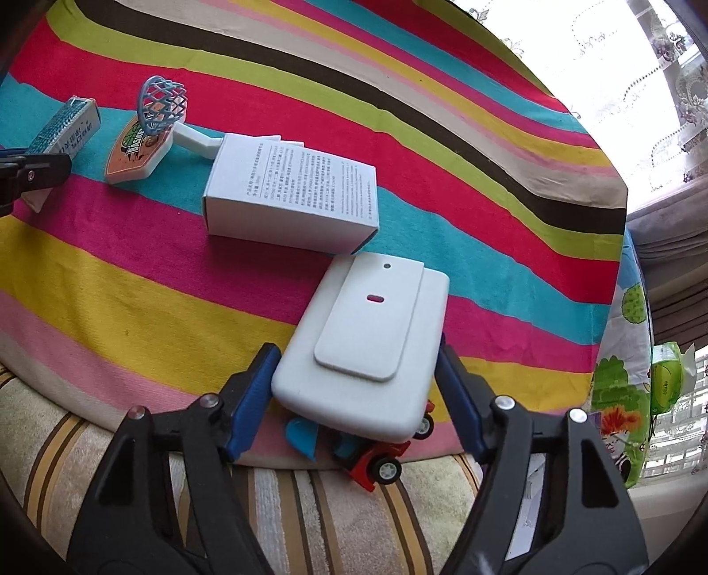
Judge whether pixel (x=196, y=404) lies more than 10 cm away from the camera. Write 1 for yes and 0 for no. 0
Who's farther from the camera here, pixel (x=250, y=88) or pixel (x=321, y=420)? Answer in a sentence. Depth comparison of pixel (x=250, y=88) and pixel (x=321, y=420): the farther is pixel (x=250, y=88).
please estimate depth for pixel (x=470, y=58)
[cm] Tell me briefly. The depth at pixel (x=470, y=58) is 35 cm.
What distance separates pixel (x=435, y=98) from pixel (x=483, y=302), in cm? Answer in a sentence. Pixel (x=483, y=302) lies at a distance from pixel (x=435, y=98) of about 29 cm.
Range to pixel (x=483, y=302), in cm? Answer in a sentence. Seen from the camera, pixel (x=483, y=302) lies at a depth of 20 cm.
